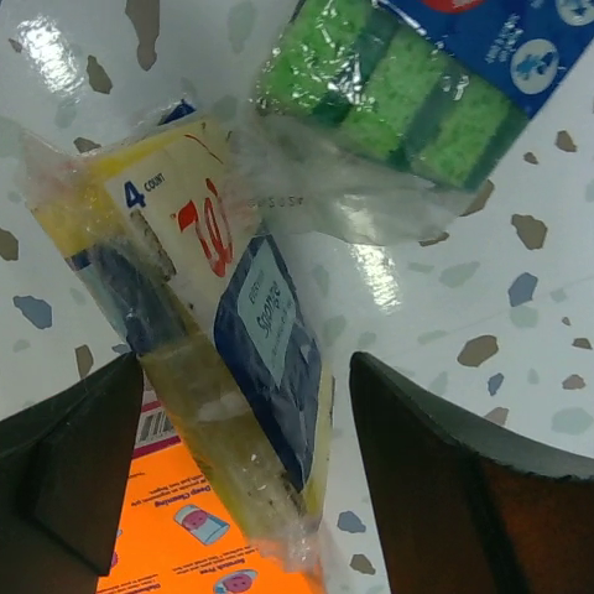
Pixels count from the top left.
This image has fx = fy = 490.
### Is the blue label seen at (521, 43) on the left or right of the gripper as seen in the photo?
Right

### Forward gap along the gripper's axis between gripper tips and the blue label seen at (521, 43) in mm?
32 mm

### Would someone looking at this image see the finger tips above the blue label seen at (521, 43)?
No

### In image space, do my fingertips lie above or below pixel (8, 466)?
Above

